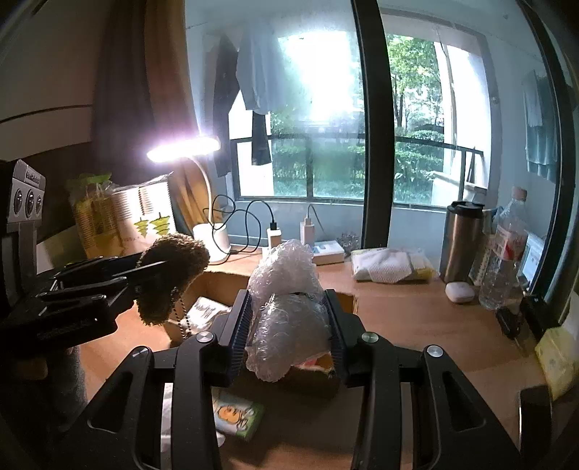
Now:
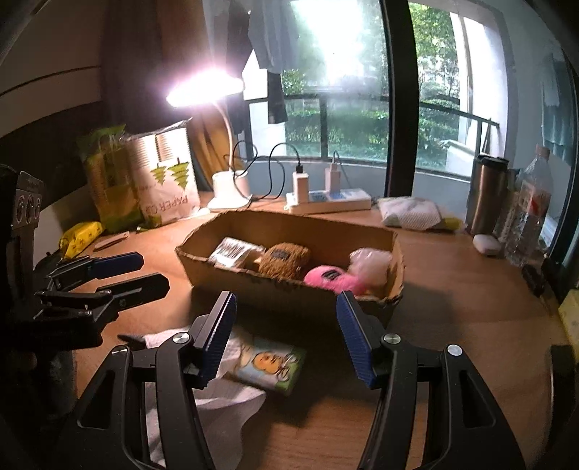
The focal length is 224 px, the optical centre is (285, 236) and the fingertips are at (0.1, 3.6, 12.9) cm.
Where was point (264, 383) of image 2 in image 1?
[226, 430]
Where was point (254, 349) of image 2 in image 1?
[219, 402]
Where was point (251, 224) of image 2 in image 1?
[223, 285]
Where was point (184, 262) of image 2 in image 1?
[161, 321]
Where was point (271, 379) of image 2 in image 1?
[232, 427]
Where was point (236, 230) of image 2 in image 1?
[209, 290]
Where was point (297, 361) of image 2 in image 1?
[254, 414]
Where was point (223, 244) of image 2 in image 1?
[197, 304]
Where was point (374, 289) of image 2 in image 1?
[324, 358]
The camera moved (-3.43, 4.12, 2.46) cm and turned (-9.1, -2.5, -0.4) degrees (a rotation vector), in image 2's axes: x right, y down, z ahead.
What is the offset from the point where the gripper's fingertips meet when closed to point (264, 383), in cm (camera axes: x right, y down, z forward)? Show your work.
Match in image 1: (226, 430)
Lens distortion: too large to triangulate
Depth: about 15.5 cm
Right of the camera: about -1.8 cm
Down from the camera: about 12.2 cm
Offset = (right, down, depth) - fingertips = (-1.8, 12.2, 15.5) - (0.1, 3.6, 12.9) = (-1.9, 8.6, 2.6) cm
Is that point where the fingertips would close? no
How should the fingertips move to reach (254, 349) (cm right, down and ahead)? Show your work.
Match in image 1: (219, 402)
Lens distortion: too large to triangulate
Depth: about 18.3 cm
Right of the camera: about -2.9 cm
Down from the camera: about 10.2 cm
Offset = (right, down, depth) - fingertips = (-2.9, 10.2, 18.3) - (0.1, 3.6, 12.9) = (-3.0, 6.6, 5.4) cm
Is that point where the fingertips would close? no
